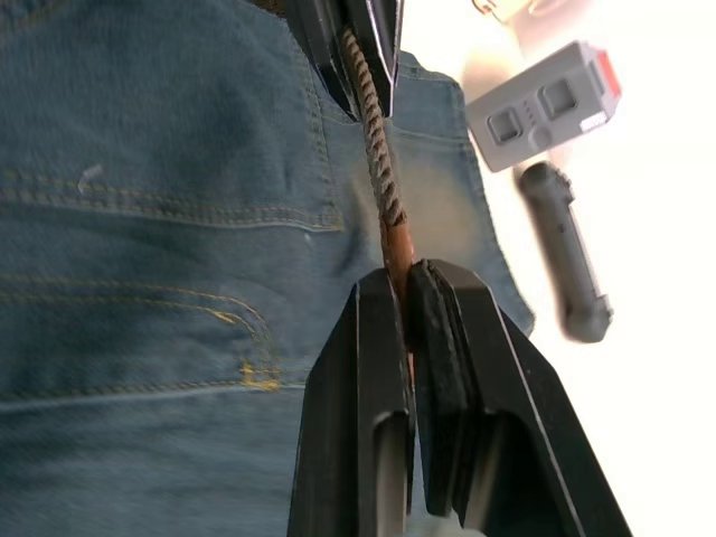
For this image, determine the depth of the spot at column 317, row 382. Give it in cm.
6.5 cm
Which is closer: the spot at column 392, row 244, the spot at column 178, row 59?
the spot at column 392, row 244
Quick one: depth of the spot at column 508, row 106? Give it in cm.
37.5 cm
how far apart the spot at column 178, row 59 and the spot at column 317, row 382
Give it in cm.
17.6 cm
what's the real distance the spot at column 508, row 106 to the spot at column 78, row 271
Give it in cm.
34.7 cm
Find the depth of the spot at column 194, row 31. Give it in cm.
19.3 cm
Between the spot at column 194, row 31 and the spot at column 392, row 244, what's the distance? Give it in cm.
16.3 cm
